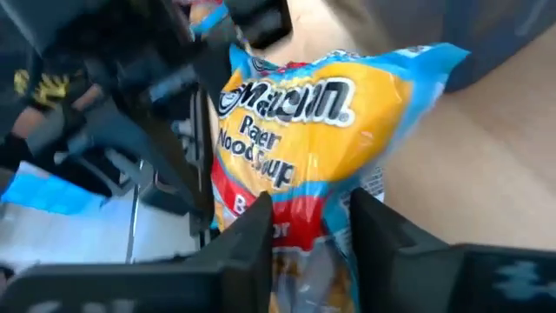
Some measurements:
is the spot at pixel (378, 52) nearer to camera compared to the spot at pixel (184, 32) No.
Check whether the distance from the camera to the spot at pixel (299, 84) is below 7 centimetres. No.
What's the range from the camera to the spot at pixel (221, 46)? About 15.6 centimetres.
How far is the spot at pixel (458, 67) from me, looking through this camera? About 14.4 centimetres.
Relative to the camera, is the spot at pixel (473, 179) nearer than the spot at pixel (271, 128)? No.
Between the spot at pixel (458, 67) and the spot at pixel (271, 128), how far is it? About 10.8 centimetres.
